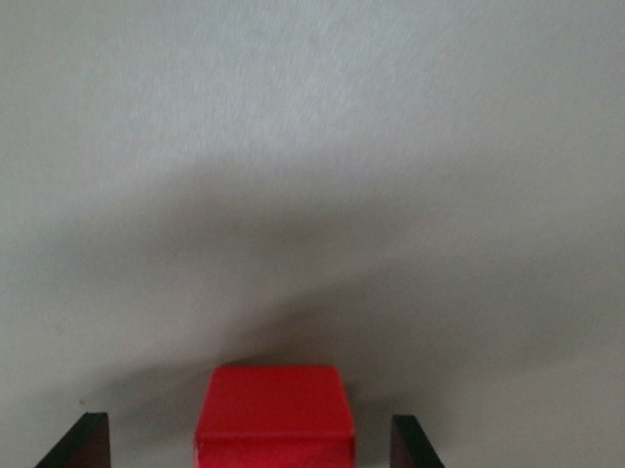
How far to the side of the end effector does the red block at [274, 450] lie? Reply in plain English. 0.3 in right to line up with the red block at [274, 450].
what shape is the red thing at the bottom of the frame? Box-like, roughly a cube
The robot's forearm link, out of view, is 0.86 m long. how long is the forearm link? The forearm link is 0.86 m long.
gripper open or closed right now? Open
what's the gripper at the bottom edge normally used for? It's used for grasping and picking up objects.
